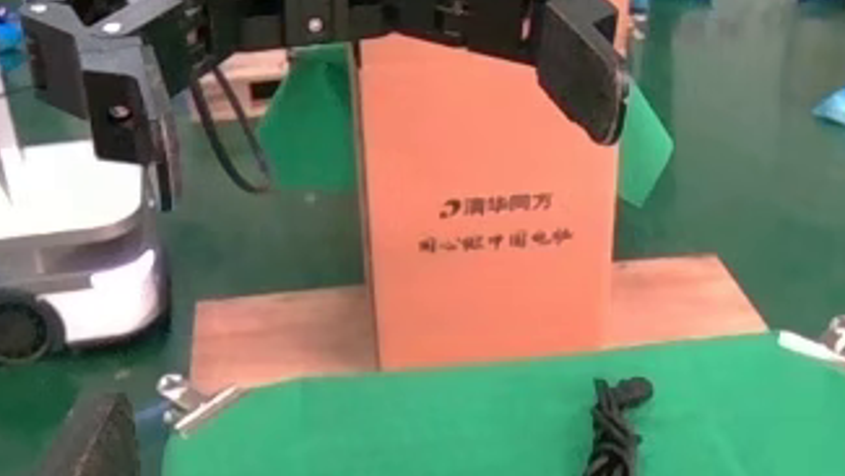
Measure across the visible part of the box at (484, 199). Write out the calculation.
Physical span ≈ 30.2 cm
Endpoints: (363, 204), (615, 195)
Apparent span = √((615 − 363)² + (204 − 195)²) = 252 px
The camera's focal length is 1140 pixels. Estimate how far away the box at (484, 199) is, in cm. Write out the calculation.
Depth = focal length × physical span / apparent span = 1140 × 30.2 / 252 = 136.6 cm
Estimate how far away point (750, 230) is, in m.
2.16
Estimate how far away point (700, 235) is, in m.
2.16
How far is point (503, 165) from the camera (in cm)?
131.7
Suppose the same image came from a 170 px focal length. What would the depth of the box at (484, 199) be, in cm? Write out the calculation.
Depth = focal length × physical span / apparent span = 170 × 30.2 / 252 = 20.4 cm
